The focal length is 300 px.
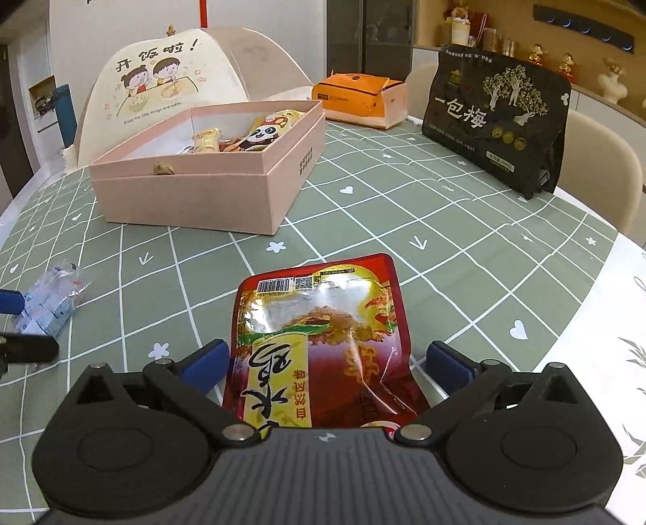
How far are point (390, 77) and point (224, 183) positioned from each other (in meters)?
1.570

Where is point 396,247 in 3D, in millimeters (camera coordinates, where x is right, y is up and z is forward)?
(52, 19, 220)

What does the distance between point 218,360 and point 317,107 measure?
11.38 inches

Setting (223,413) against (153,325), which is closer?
(223,413)

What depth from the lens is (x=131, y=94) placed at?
0.405 m

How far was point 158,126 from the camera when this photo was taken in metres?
0.301

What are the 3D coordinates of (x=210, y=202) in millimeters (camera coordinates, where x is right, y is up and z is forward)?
(-90, 55, 218)

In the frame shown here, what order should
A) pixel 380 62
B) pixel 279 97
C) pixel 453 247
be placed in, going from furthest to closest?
1. pixel 380 62
2. pixel 279 97
3. pixel 453 247

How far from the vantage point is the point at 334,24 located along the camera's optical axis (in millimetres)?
1494

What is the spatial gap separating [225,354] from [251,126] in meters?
0.330

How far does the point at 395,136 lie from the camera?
0.419 m

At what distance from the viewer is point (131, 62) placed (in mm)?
393

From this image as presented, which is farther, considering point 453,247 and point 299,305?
point 453,247

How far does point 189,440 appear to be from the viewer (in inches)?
1.96

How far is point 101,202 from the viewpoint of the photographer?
0.780ft

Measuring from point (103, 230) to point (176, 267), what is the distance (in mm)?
132

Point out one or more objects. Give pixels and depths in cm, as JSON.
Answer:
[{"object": "red pouch", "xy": [323, 331], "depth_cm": 12.9}, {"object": "open pink box", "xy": [194, 194], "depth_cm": 21.5}]

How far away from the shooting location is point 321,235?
0.231 metres
